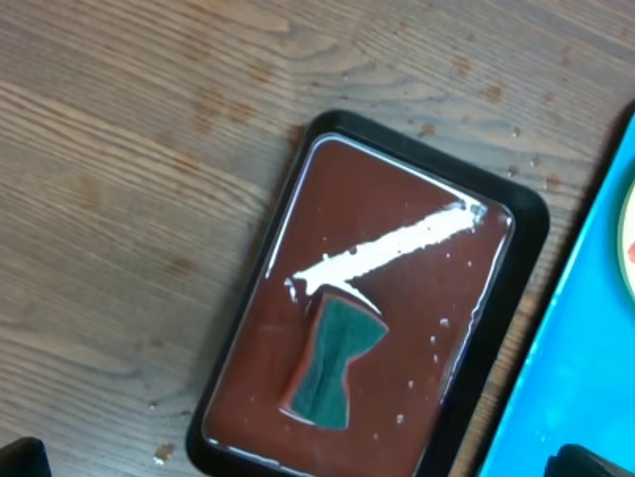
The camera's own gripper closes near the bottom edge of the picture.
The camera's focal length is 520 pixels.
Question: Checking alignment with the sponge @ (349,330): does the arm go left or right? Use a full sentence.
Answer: The sponge @ (349,330) is positioned to the gripper's right.

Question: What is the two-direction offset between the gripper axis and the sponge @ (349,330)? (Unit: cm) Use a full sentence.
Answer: The alignment correction needed for the sponge @ (349,330) in gripper coordinates is 3.8 centimetres right and 13.2 centimetres down.

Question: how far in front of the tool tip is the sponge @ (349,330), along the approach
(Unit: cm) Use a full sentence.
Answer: The remaining forward travel before the fingers are even with the sponge @ (349,330) is 26.9 centimetres.

